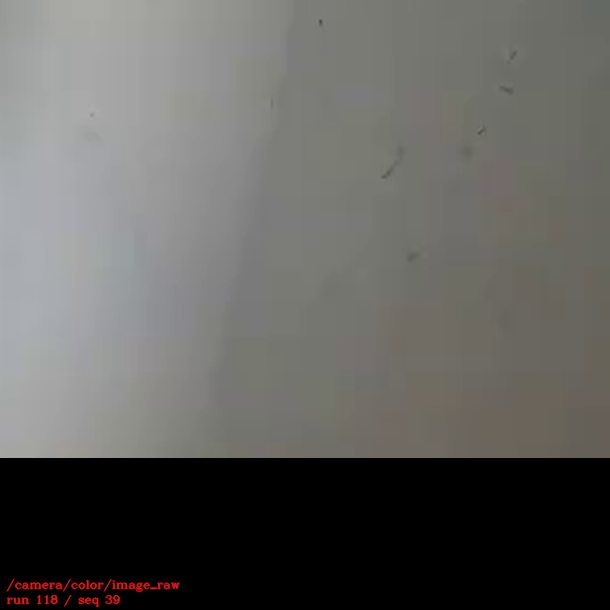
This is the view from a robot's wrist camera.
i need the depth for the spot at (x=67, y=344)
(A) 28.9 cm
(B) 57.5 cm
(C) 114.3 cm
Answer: (B) 57.5 cm
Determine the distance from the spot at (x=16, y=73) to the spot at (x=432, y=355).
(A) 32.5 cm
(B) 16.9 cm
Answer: (A) 32.5 cm
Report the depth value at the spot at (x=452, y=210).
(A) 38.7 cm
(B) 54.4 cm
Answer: (B) 54.4 cm
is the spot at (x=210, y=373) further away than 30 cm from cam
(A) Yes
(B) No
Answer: (A) Yes
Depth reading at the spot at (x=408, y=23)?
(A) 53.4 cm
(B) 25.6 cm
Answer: (A) 53.4 cm
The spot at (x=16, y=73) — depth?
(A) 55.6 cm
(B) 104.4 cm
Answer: (A) 55.6 cm
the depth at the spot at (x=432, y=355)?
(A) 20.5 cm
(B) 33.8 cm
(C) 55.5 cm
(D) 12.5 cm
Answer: (C) 55.5 cm
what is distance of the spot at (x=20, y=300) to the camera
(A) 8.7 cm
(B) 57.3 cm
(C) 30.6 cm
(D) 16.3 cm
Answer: (B) 57.3 cm
